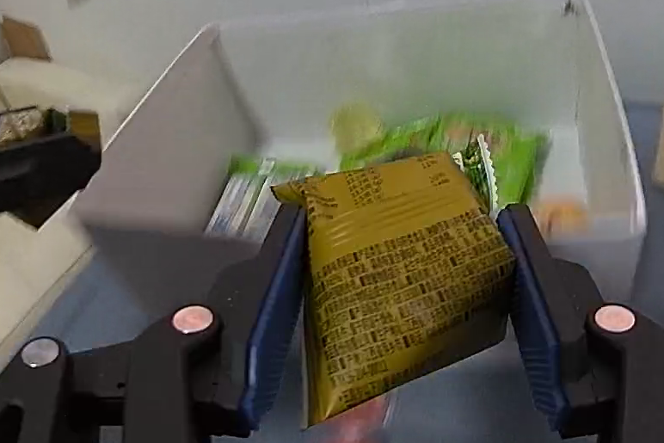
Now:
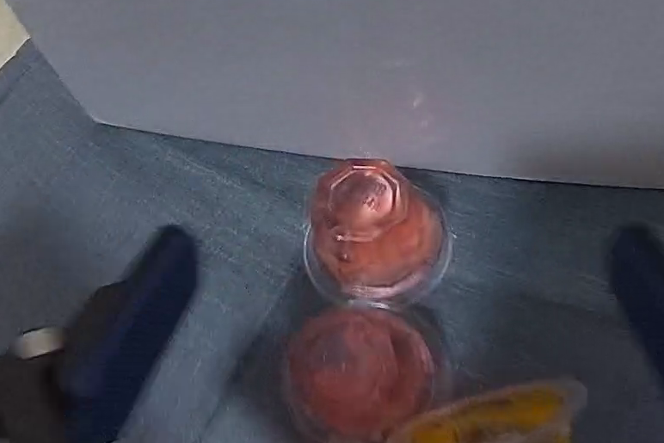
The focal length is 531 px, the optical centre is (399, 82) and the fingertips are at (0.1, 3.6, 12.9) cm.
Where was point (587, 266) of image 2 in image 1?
[476, 412]
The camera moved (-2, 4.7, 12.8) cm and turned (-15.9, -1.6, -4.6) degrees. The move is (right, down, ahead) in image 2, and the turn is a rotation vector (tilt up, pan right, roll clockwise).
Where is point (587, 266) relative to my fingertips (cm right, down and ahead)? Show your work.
Match in image 1: (476, 412)
Lens distortion: large, but it has little effect on this depth
With the camera's turn undone = (476, 412) rotated by (15.9, 1.6, 4.6) degrees = (463, 240)
Shift in x = 463 - 587 = -124 px
Pixels from centre = 463 - 399 = 64 px
Depth = (focal length × move right - pixels from centre × move ahead) / shift = (531 × (-2) - 64 × 12.8) / (-124) = (-1062 - 819.2) / (-124) = -1881.2 / (-124) = 15.2 cm
Right of the camera ≈ 5.9 cm
Down from the camera ≈ 5.8 cm
From the fingertips = (right, down, depth) - fingertips = (5.9, 5.8, 15.2) - (0.1, 3.6, 12.9) = (5.8, 2.2, 2.3) cm
Between the fingers? no
